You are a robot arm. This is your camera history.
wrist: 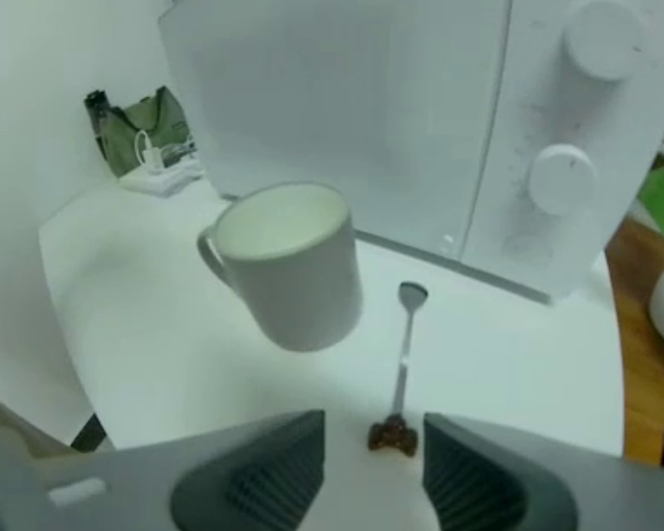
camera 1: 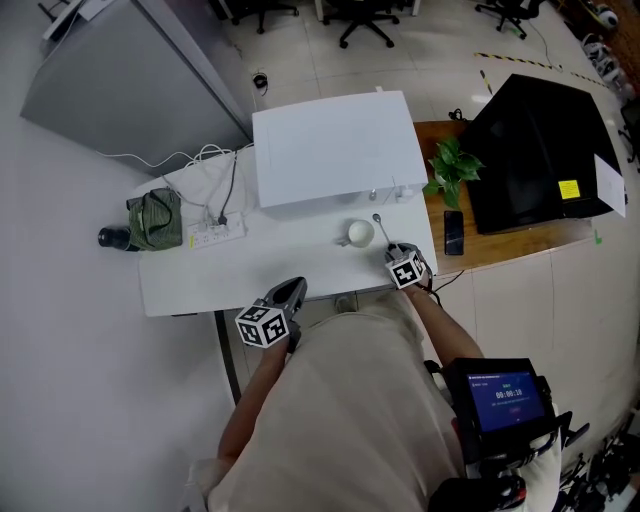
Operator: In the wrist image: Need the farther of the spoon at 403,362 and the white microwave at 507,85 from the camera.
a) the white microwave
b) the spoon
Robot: b
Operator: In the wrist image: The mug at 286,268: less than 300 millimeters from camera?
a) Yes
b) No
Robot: a
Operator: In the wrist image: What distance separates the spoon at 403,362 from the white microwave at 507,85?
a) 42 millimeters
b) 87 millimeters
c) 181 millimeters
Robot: c
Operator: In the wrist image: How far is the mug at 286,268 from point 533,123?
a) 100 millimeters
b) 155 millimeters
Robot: b
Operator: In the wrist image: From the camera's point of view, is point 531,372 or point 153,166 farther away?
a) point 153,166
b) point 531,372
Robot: a
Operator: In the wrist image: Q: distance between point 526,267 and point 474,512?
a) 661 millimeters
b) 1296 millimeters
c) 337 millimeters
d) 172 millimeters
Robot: d
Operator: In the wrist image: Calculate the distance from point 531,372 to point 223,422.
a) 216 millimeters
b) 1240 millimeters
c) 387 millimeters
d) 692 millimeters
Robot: a
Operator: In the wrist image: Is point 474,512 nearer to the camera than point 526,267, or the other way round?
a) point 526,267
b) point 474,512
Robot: b
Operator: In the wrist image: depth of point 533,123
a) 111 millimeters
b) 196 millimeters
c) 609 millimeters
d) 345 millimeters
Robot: a
